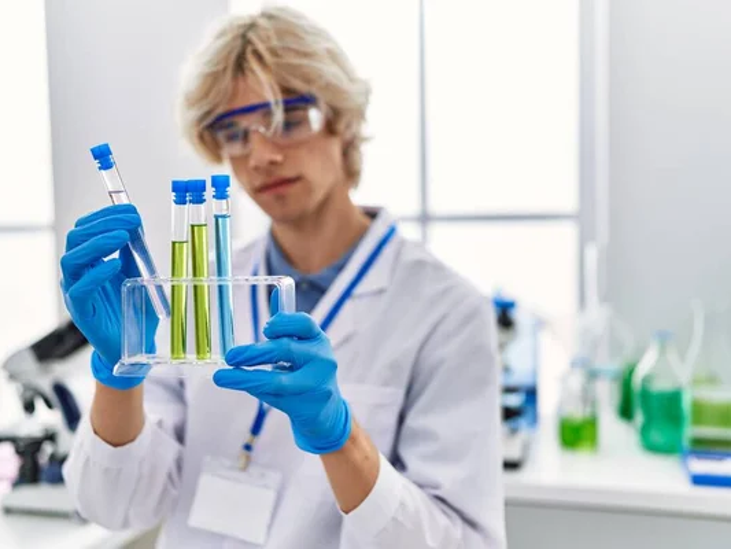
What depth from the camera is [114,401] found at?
1.01m

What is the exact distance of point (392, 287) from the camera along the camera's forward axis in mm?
1171

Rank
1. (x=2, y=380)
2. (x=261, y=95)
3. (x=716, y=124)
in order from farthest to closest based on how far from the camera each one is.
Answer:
(x=716, y=124) > (x=2, y=380) > (x=261, y=95)

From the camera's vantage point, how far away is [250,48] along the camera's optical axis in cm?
105

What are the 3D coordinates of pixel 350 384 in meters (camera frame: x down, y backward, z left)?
(0.15, -1.13, 0.02)

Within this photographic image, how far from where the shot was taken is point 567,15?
6.41 ft

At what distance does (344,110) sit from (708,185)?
1031mm

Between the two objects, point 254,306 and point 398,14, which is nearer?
point 254,306

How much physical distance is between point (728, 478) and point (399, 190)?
106 cm

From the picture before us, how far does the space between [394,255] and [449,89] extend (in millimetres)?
985

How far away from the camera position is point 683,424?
1.67 m

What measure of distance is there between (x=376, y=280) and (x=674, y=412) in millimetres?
864

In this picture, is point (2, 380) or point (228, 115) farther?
point (2, 380)

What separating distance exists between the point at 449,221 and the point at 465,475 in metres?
1.14

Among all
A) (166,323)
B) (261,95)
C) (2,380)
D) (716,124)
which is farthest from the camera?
(716,124)

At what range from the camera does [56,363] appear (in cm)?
133

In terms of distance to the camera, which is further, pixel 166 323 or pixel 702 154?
pixel 702 154

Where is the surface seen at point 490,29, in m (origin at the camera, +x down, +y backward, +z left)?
(-0.62, -2.02, -0.31)

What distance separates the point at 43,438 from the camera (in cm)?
144

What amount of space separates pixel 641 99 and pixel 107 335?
1.46m

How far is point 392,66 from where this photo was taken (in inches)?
81.4

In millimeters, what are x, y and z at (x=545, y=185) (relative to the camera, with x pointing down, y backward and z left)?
(-225, -2051, -458)

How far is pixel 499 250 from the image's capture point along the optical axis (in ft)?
6.89
